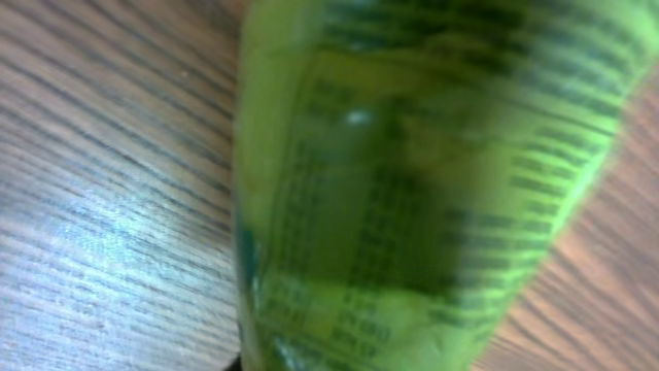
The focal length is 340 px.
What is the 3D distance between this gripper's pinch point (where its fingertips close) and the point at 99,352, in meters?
0.07

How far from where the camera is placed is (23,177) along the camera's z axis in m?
0.08

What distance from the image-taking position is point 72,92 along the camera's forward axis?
0.246 ft

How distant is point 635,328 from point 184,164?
20.9 centimetres

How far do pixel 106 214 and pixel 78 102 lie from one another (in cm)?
2.9

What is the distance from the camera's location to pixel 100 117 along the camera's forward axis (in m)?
0.08

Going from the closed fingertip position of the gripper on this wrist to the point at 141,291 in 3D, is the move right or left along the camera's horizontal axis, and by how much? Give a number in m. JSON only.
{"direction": "left", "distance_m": 0.054}

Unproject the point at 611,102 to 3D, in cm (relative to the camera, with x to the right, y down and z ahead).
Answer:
(9.1, -2.6, 10.5)

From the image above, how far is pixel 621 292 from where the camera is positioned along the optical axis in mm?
144

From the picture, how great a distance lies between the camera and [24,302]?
9.1 centimetres

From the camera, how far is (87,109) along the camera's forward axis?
0.08 m

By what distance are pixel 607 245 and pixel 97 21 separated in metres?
0.18

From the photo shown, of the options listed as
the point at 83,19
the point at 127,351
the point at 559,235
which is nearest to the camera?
the point at 83,19

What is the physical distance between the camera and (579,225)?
0.12 meters

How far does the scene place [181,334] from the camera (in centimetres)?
10.5

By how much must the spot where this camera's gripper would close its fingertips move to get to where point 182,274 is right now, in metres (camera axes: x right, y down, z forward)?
(-0.042, -0.008, 0.003)

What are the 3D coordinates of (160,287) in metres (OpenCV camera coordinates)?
(-0.049, 0.030, 0.097)

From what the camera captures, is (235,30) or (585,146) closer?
(235,30)

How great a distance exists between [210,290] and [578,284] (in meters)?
0.14

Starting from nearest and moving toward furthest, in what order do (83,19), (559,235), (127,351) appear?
(83,19)
(127,351)
(559,235)

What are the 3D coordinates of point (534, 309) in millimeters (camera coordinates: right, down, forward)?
(86, 52, 137)

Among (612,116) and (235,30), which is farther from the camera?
(612,116)

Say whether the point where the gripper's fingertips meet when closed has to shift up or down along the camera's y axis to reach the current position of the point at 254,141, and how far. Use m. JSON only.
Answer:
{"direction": "up", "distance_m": 0.045}

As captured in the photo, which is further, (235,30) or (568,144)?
(568,144)

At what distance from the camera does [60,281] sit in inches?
3.56

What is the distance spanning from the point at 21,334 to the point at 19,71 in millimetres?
73

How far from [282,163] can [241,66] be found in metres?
0.03
